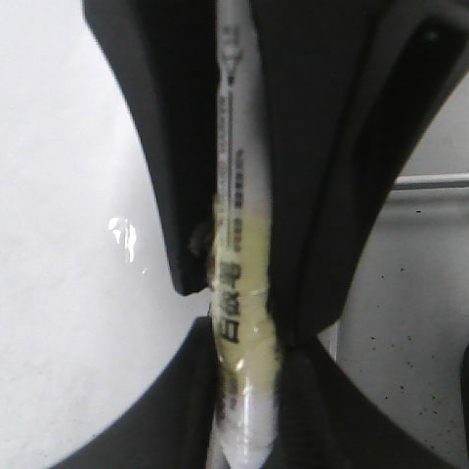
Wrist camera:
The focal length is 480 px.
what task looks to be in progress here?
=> Gripping or handling a pen-like item
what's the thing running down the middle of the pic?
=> It's a slim pen-like tube with dark printed characters and a yellowish section.
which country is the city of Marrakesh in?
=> Morocco
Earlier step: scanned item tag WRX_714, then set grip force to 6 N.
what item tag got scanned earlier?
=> The scanned item tag was WRX_714.
How far am I from the marker at <237, 194>, measured at the fingertips (centimetres)?
=> 4.9 centimeters
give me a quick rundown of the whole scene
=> Black gripper fingers come in from the top, with a slim printed tube running down the center of the view. A glossy white surface fills the left side, and a grey surface with a light-colored bar is on the right. The lower part of the view is dark and blurry.
